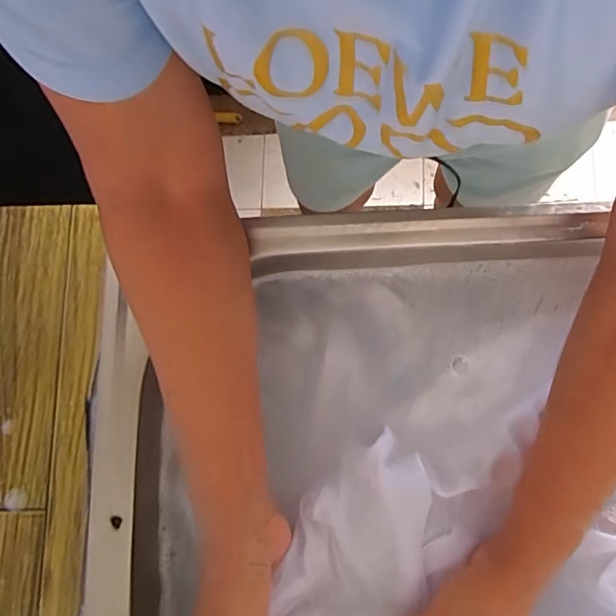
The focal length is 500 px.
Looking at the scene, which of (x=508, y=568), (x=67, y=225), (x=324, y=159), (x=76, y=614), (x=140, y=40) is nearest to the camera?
(x=140, y=40)

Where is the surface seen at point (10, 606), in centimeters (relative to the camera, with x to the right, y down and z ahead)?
(-19.4, 19.8, 34.7)

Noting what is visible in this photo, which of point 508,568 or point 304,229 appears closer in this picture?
point 508,568

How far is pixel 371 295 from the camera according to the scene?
38.3 cm

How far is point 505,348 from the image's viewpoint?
355 millimetres

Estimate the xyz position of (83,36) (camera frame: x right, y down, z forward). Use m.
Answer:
(-0.088, -0.107, 0.212)

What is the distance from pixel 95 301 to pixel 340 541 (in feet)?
0.800

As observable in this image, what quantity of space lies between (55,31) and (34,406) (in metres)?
0.257

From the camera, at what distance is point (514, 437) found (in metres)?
0.344

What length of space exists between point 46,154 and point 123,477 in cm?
65.8

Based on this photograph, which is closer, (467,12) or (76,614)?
(467,12)

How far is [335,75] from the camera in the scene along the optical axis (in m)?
0.230

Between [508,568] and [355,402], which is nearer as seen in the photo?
[508,568]

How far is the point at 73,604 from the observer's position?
0.337 meters

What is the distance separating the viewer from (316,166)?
63.0 cm

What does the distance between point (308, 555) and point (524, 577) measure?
14.0 centimetres

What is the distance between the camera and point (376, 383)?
37.4cm

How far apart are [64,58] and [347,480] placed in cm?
29.5

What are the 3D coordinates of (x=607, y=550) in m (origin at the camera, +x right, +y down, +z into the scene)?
(0.204, 0.165, 0.319)

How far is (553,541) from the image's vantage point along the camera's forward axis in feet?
0.928

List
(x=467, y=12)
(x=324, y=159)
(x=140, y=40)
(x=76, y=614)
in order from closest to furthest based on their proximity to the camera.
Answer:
(x=467, y=12)
(x=140, y=40)
(x=76, y=614)
(x=324, y=159)

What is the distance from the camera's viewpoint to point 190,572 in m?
0.378

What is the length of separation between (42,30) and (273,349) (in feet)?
0.782
